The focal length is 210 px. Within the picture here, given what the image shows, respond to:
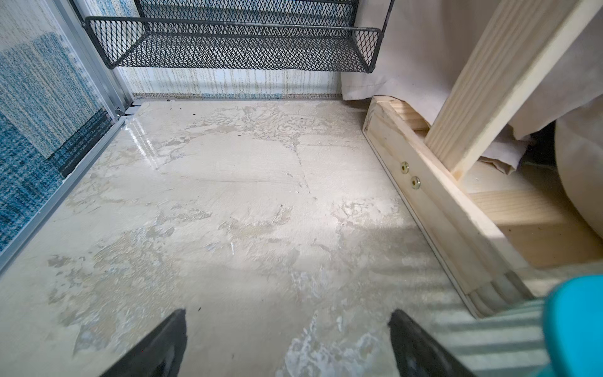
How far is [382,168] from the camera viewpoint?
0.843ft

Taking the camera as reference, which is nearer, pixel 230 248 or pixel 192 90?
pixel 230 248

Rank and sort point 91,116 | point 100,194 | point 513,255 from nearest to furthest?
point 513,255
point 100,194
point 91,116

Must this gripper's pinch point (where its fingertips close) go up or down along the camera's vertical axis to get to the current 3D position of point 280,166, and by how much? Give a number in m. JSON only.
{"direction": "up", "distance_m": 0.069}

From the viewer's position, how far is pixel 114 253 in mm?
189

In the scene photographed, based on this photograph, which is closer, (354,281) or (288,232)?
(354,281)

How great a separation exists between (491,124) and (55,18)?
518mm

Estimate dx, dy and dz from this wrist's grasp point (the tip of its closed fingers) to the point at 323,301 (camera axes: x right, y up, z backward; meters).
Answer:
(0.025, -0.037, -0.070)

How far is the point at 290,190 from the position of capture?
23.5 cm

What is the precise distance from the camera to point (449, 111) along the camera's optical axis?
198mm

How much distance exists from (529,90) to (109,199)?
1.227 feet

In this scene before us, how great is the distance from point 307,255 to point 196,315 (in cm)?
9.7

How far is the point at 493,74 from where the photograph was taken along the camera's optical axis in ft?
0.512

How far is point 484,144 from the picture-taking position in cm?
17.4

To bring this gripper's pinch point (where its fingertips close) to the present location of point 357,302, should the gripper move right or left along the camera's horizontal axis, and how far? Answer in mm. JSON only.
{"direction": "right", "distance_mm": 52}

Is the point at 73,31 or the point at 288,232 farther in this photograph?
the point at 73,31

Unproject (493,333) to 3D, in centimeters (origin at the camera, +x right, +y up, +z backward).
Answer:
(14.5, -10.1, -15.1)

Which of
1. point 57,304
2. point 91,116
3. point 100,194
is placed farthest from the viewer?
point 91,116

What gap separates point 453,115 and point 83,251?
1.170ft

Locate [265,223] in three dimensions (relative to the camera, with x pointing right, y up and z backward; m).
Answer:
(-0.026, -0.037, -0.208)

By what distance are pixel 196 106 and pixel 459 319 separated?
398 mm

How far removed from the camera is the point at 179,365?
0.276 ft

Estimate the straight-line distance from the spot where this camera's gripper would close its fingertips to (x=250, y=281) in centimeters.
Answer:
8.9

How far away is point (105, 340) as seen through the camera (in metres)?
0.143

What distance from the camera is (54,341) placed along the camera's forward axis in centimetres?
14.9

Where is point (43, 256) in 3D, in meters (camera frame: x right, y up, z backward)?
(-0.221, -0.061, -0.188)

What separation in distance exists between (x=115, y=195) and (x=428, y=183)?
0.322 m
